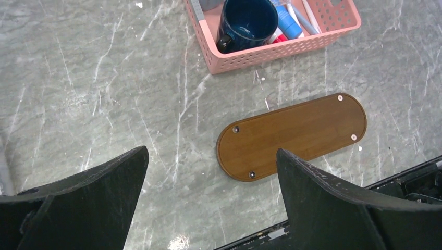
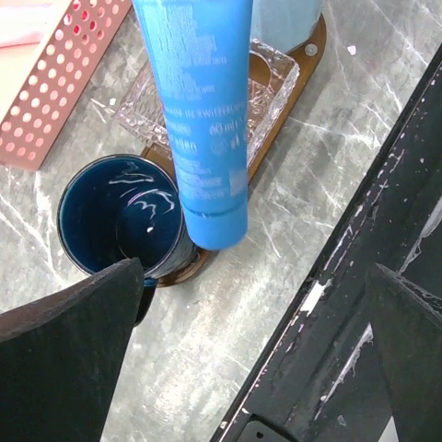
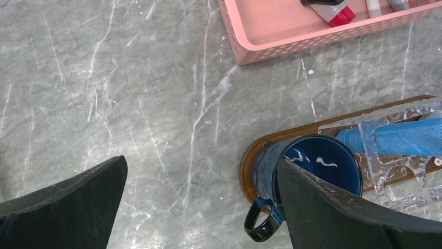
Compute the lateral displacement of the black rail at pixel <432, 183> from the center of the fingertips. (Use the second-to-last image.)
0.158 metres to the right
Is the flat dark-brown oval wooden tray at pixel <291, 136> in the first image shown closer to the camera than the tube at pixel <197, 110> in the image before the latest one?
No
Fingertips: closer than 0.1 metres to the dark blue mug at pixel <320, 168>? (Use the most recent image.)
No
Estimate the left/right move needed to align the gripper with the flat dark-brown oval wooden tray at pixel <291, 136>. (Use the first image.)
0.128 metres to the right
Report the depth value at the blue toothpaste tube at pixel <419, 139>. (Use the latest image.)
0.213 metres
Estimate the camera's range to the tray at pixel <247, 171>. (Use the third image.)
0.316 metres
